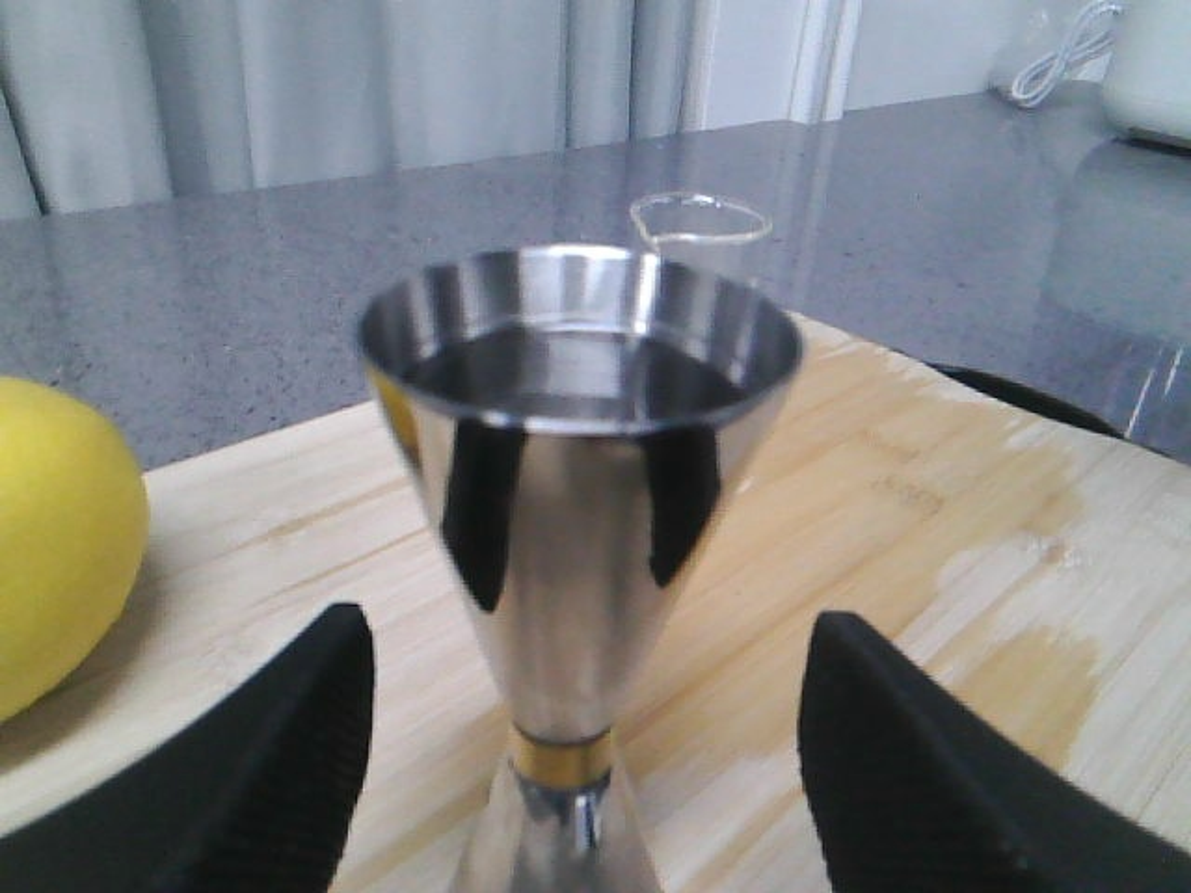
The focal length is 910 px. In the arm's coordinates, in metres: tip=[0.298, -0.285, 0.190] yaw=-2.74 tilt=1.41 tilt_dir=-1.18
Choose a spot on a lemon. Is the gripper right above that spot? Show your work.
Lemon: pixel (71, 488)
Going straight down, the gripper lands at: (583, 744)
Error right in the image ≈ -0.096 m
Error up in the image ≈ 0.059 m
Image right, in the arm's axes = (cos(yaw), sin(yaw)) = (cos(-2.74), sin(-2.74)) = (-0.920, -0.391)
Image up, in the arm's axes = (-sin(yaw), cos(yaw)) = (0.391, -0.920)
Move = error right × image right + error up × image up = -0.096 × (-0.920, -0.391) + 0.059 × (0.391, -0.920) = (0.111, -0.017) m
New position = tip + move = (0.298, -0.285) + (0.111, -0.017) = (0.409, -0.302) m
Length of the move = √(0.111² + (-0.017)²) = 0.112 m
Lined up (within 0.02 m)? 0.112 ≥ 0.02, so no
